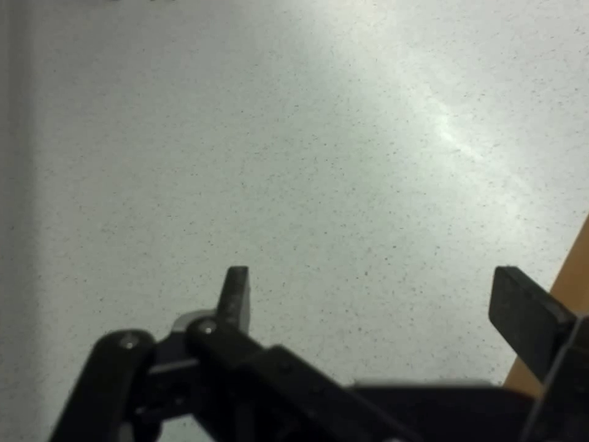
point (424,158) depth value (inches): 14.3
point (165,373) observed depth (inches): 4.3
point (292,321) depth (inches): 13.0
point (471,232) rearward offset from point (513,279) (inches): 7.1
